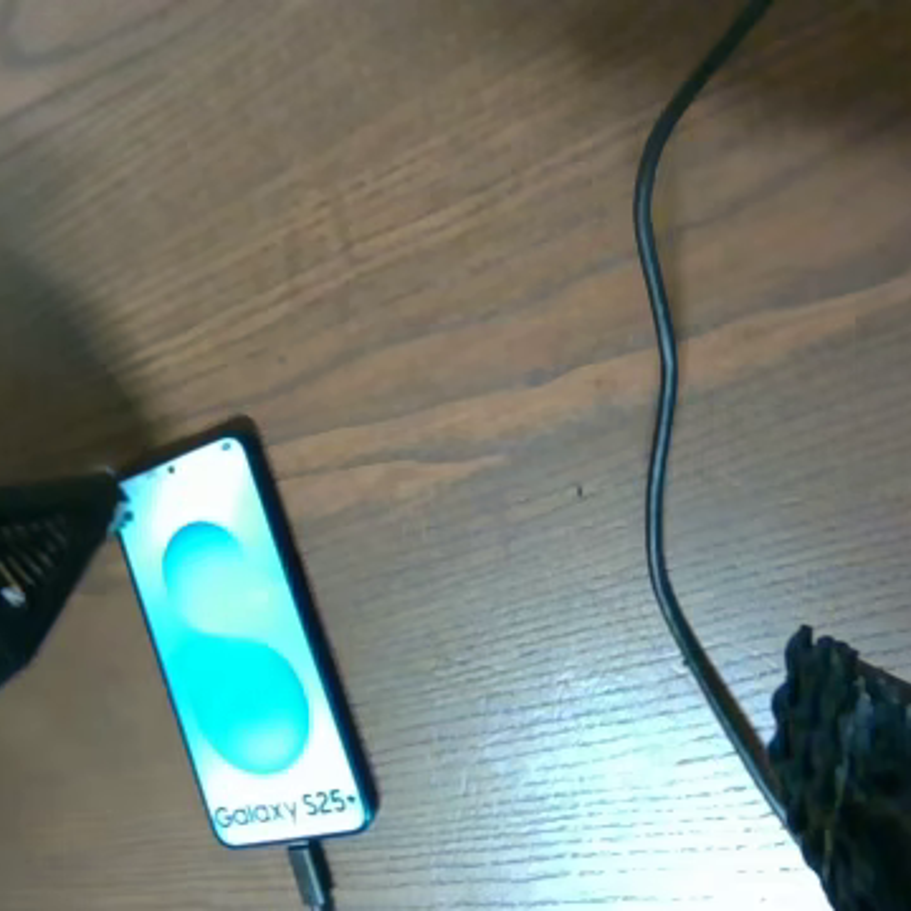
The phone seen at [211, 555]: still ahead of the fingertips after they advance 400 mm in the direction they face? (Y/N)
N.
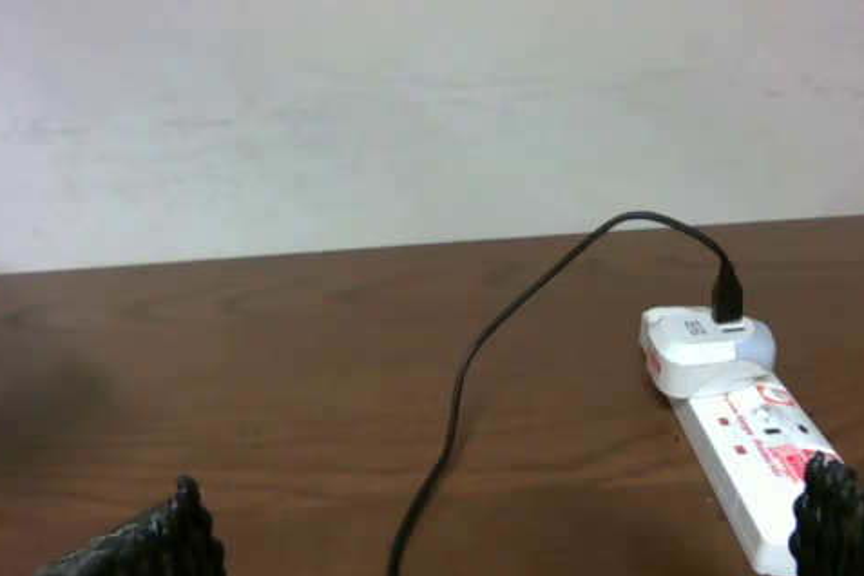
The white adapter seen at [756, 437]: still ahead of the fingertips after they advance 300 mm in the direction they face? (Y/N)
N.
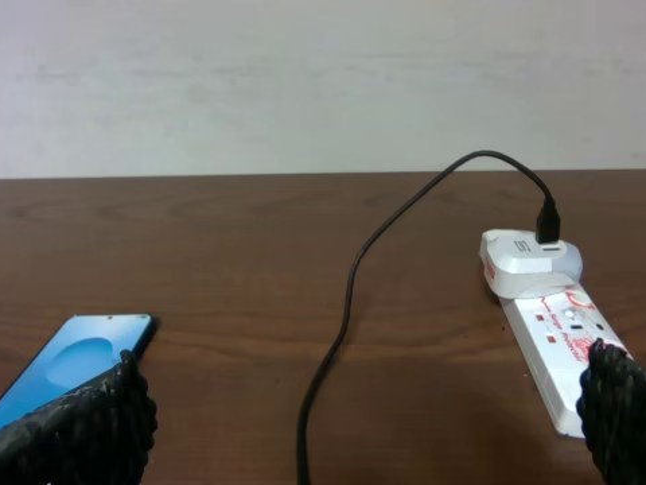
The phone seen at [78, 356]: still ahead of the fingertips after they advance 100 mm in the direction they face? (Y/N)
Y.
